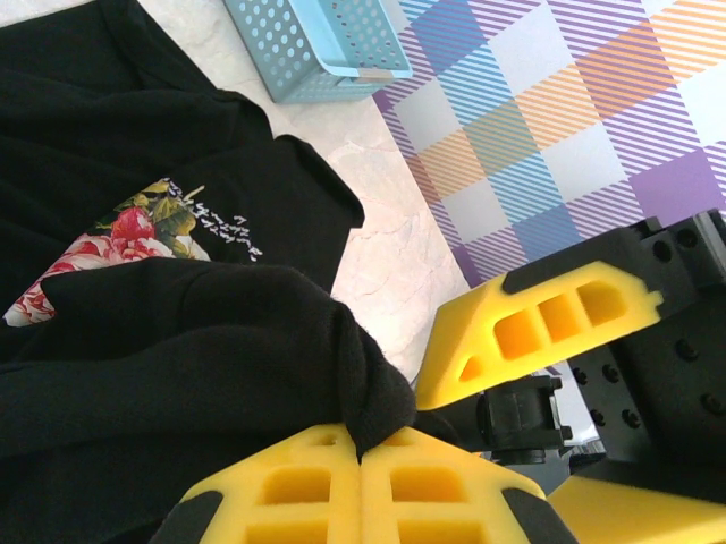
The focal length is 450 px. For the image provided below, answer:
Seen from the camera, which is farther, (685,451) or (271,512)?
(685,451)

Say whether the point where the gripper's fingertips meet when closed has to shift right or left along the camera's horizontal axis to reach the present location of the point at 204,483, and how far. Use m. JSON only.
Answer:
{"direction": "left", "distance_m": 0.023}

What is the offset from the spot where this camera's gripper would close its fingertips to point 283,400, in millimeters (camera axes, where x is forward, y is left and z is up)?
(1, 16, 8)

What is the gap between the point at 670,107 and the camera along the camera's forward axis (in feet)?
1.83

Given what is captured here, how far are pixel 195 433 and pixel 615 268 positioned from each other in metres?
0.11

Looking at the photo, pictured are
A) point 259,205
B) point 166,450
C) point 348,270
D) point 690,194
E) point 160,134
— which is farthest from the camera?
point 690,194

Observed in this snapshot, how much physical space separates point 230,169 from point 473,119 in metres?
0.43

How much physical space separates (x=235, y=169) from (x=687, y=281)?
361 mm

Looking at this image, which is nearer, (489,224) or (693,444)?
(693,444)

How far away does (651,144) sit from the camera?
585 millimetres

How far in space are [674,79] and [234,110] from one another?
533mm

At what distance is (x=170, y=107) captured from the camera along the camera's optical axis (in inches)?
13.95

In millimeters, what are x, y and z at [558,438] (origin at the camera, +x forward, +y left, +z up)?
(417, -191, -156)

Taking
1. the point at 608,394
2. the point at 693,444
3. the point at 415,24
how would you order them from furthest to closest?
the point at 415,24 > the point at 608,394 > the point at 693,444

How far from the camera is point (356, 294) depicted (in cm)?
50.3

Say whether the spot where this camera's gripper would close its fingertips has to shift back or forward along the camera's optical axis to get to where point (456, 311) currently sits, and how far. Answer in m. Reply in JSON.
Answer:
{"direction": "forward", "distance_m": 0.037}

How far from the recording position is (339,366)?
86 millimetres

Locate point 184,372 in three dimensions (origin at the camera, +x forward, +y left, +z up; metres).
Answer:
(0.106, 0.041, -0.024)

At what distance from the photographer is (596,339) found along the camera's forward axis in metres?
0.11

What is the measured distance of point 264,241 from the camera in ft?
1.32

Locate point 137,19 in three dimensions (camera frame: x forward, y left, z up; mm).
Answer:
(368, 182, 212)

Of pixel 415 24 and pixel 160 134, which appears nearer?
pixel 160 134

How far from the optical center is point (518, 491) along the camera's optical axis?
0.06 meters

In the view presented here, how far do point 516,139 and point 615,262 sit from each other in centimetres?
61.0

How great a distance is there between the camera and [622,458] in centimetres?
15.9

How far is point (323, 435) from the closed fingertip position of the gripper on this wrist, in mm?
15

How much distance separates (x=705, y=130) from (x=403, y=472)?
67.7 centimetres
